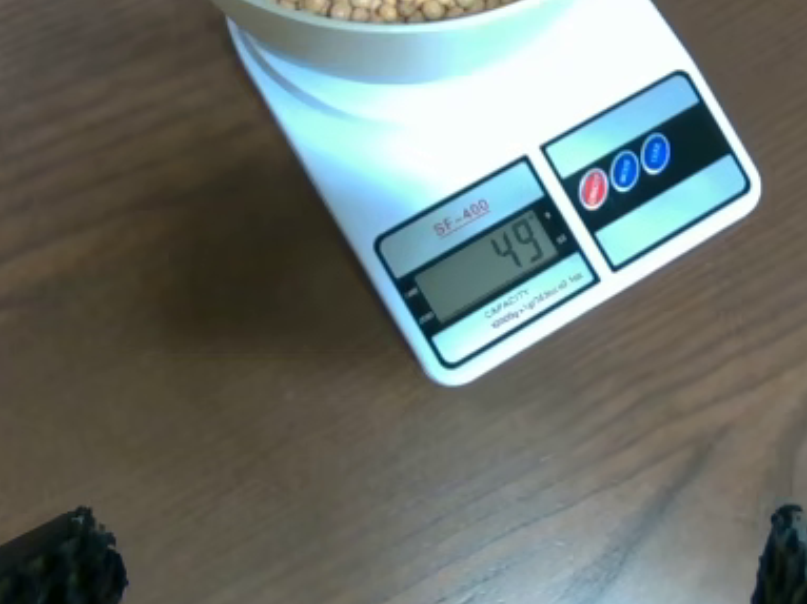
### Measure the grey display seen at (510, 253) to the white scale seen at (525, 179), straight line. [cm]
2.9

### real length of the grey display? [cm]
5.0

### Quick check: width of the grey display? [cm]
2.0

